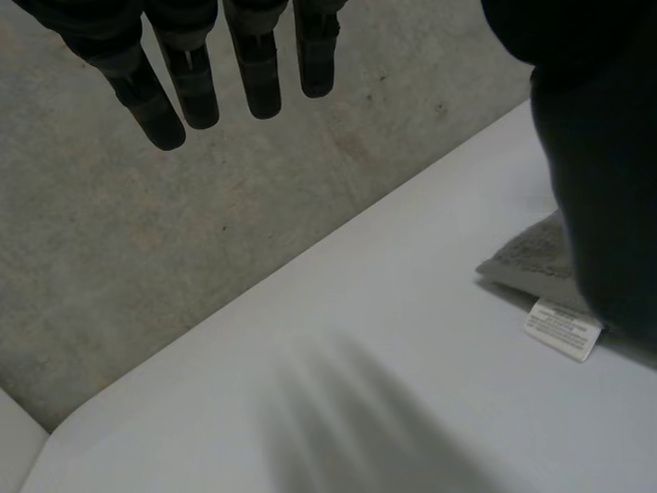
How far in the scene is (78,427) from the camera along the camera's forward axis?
504mm

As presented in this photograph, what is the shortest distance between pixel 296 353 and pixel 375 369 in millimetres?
101

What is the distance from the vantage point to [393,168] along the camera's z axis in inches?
27.31

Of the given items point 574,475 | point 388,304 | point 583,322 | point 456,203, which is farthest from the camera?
point 456,203

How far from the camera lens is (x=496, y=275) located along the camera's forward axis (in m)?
0.298

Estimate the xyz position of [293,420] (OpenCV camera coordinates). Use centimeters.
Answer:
(-2.5, 12.5, 28.9)

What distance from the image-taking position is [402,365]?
28.1cm

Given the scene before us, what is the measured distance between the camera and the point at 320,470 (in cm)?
23.7

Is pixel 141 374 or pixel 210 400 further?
pixel 141 374

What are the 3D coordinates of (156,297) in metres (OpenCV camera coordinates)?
(-0.251, 0.074, 0.593)

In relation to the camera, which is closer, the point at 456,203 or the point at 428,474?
the point at 428,474

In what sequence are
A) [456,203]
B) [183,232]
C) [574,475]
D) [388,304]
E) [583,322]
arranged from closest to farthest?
[574,475] → [583,322] → [388,304] → [456,203] → [183,232]

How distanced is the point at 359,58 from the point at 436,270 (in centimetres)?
42.4

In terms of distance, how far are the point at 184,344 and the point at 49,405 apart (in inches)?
8.28

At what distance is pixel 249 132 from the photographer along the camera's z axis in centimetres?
60.4

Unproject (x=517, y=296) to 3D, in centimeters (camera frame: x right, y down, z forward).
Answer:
(13.2, 3.5, 28.1)

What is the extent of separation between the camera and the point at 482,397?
22.4 centimetres

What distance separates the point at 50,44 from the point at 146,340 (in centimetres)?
41.0

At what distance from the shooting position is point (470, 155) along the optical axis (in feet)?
2.077

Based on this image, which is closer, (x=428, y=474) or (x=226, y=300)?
(x=428, y=474)

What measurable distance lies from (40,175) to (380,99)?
1.647 feet

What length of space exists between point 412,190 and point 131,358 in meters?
0.490

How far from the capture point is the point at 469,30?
703 mm
